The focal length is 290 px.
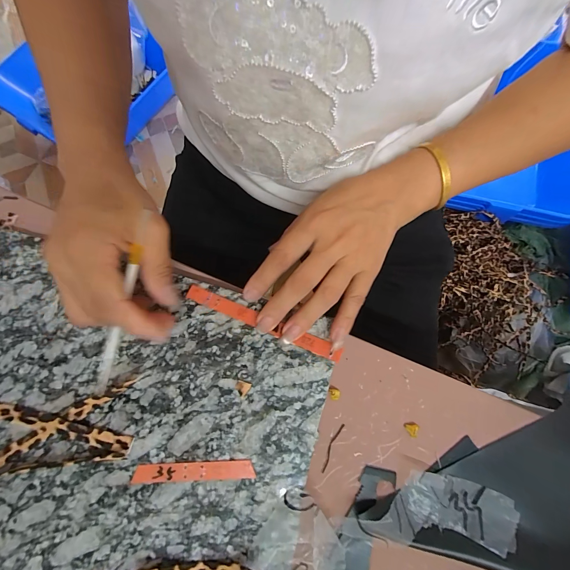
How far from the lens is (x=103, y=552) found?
7.75 inches

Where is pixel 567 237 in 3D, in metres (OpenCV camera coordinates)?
(0.896, -0.152, 0.913)

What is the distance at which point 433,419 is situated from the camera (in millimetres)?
224

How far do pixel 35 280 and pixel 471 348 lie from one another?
0.912 meters

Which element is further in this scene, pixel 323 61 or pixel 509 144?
pixel 509 144

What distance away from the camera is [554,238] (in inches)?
35.75

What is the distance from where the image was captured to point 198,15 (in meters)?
0.134

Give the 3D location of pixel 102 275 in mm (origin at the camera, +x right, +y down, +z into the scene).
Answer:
(-109, -6, 172)

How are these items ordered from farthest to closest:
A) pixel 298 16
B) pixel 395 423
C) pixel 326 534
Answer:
pixel 395 423 → pixel 326 534 → pixel 298 16

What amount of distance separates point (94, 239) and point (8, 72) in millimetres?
1374

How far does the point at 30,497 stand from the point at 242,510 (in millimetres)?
152

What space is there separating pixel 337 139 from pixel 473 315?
773mm

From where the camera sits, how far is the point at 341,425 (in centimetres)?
22.5

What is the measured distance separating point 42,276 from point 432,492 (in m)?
0.351

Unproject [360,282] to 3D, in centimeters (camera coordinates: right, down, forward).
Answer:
(5.7, -0.2, 21.9)

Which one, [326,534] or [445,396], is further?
[445,396]

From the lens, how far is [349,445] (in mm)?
222

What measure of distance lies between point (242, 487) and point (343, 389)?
10.1 cm

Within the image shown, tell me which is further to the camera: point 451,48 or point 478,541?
point 478,541

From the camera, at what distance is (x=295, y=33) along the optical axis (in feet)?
0.449

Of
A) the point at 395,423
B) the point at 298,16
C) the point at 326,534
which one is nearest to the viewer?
the point at 298,16

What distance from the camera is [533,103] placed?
0.227 metres

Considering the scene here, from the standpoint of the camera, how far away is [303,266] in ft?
0.676
